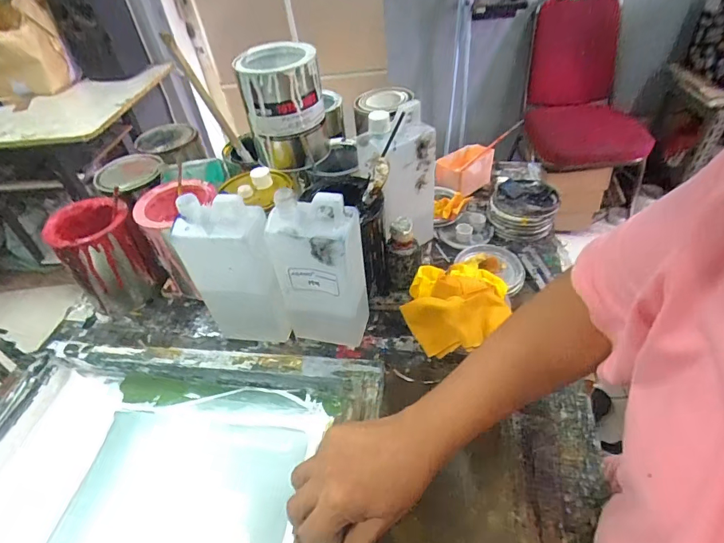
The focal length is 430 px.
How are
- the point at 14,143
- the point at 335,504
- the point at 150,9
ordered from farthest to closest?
the point at 150,9 → the point at 14,143 → the point at 335,504

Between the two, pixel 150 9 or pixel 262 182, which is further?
pixel 150 9

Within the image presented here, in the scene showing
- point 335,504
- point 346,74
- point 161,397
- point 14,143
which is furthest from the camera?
point 346,74

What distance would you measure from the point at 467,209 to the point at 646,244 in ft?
1.539

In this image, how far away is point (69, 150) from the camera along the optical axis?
1.420 meters

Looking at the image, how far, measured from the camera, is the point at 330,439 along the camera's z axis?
38.6 cm

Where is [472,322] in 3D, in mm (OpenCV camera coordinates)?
(129, 59, 504)

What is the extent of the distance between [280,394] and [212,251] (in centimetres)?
19.3

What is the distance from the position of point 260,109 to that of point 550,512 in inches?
21.99

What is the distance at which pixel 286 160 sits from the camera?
0.612 metres

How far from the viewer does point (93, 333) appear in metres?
0.644

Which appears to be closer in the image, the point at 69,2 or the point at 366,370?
the point at 366,370

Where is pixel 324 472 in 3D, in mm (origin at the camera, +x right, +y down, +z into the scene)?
(-31, 168, 362)

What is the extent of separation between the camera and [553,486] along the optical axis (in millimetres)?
440

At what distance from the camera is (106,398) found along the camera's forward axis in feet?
1.817

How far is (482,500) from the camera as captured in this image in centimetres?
51.6

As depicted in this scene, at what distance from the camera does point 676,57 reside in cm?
181.1

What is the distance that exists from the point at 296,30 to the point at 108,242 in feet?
5.261

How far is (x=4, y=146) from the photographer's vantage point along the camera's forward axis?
1388 mm

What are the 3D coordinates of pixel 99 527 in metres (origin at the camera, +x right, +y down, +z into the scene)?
(-0.272, 0.266, 0.450)

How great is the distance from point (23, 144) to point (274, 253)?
54.12 inches

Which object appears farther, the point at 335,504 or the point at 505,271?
the point at 505,271

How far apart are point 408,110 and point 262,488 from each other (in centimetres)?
48.9
